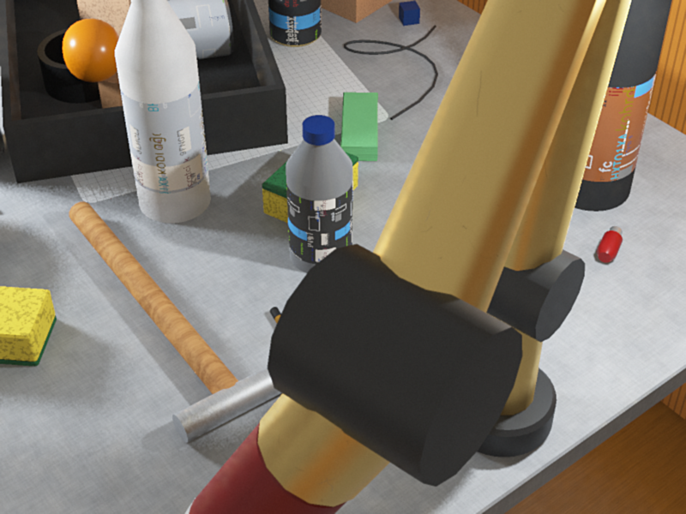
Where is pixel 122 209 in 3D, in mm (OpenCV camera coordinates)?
(-233, -50, 1201)

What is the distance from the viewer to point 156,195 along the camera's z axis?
1161mm

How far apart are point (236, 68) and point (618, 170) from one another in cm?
49.3

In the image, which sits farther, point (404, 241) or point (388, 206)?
point (388, 206)

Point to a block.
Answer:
(409, 13)

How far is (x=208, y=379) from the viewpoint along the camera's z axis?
0.998m

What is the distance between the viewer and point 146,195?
1.169m

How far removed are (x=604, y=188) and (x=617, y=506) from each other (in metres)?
0.658

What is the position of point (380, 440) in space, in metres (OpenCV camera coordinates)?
(0.014, 0.070, 0.436)

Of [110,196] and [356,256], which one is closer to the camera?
[356,256]

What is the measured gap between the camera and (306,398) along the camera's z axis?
457 mm

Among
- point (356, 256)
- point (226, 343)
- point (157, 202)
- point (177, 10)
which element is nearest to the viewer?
point (356, 256)

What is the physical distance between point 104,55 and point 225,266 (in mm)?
297

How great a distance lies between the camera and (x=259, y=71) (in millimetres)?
1356

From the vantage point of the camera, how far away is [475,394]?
0.442 meters

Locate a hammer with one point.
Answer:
[178, 334]

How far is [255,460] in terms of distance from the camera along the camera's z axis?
0.495 metres

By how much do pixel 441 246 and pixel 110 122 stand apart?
813 millimetres

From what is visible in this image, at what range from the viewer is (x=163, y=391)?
1.015m
